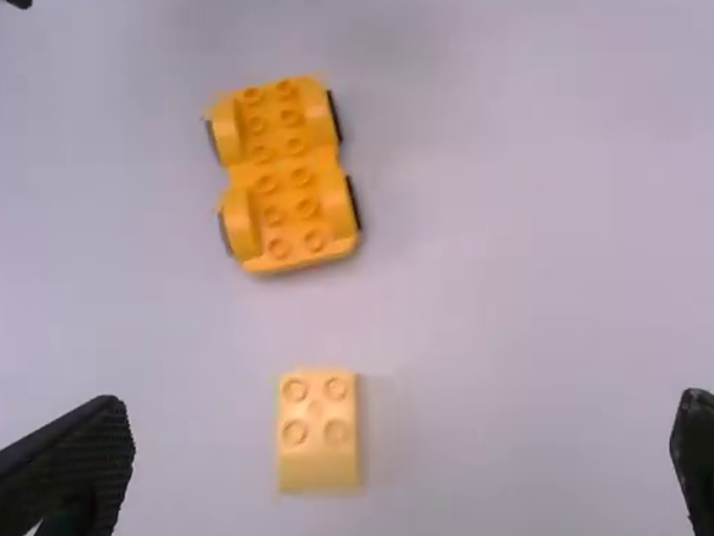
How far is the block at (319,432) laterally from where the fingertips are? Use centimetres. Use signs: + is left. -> 3.1
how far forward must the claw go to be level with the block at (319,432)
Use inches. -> 3.6
